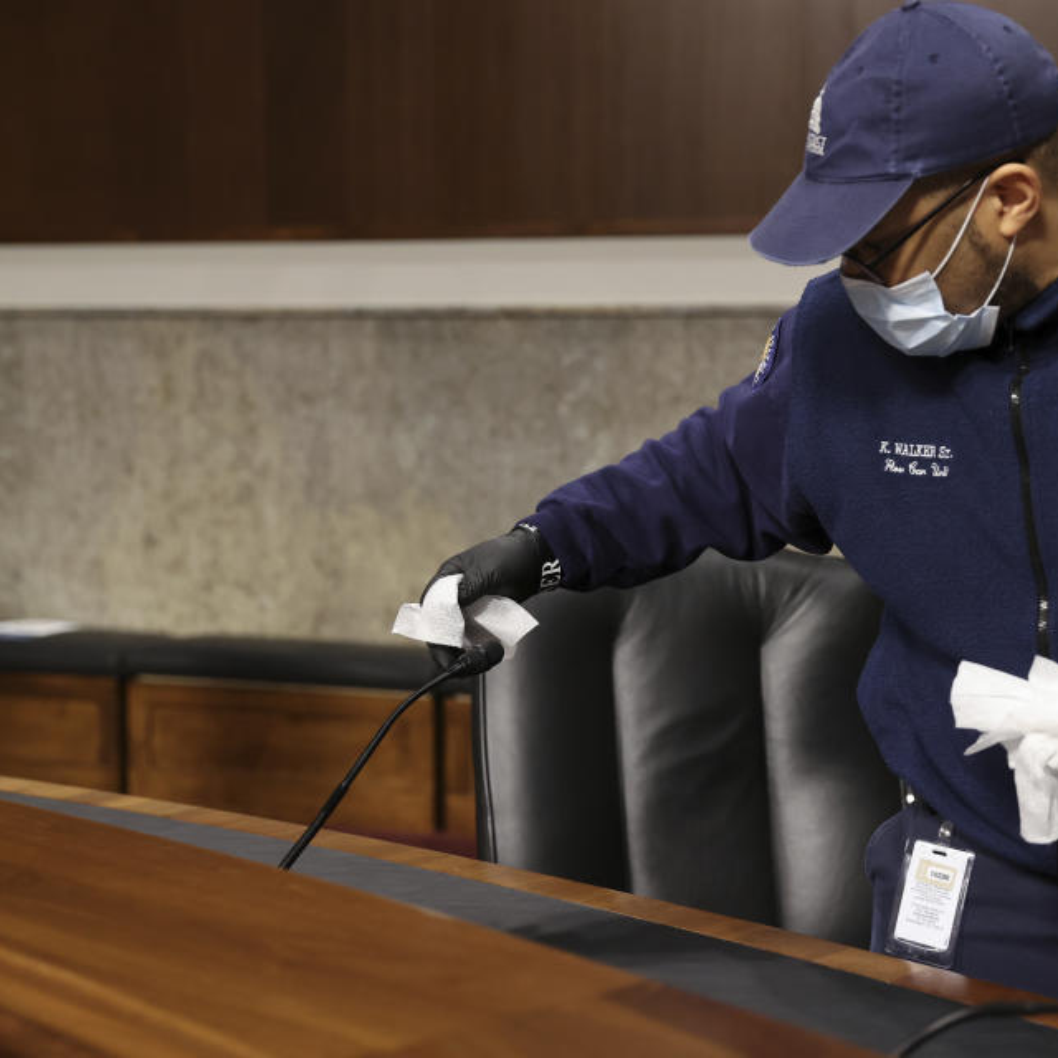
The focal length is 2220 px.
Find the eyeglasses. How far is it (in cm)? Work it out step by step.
Position in the image: (913, 230)
Edge pixels: (862, 268), (997, 166)
Span in pixels = √((997 − 862)² + (268 − 166)²) = 169 px
Physical span ≈ 13.2 cm
Distance = focal length × physical span / span in pixels = 2220 × 13.2 / 169 = 173.4 cm
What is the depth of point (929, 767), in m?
1.769
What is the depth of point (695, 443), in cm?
189.3
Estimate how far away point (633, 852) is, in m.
1.962
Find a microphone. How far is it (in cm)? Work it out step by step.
Position in the image: (453, 671)
Edge pixels: (278, 867), (488, 640)
Span in pixels = √((488 − 278)² + (867 − 640)²) = 309 px
Physical span ≈ 24.2 cm
Distance = focal length × physical span / span in pixels = 2220 × 24.2 / 309 = 173.9 cm
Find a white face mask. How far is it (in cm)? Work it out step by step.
Position in the image: (926, 308)
Edge pixels: (863, 321), (999, 288)
Span in pixels = √((999 − 863)² + (321 − 288)²) = 140 px
Physical span ≈ 10.8 cm
Distance = focal length × physical span / span in pixels = 2220 × 10.8 / 140 = 171.3 cm
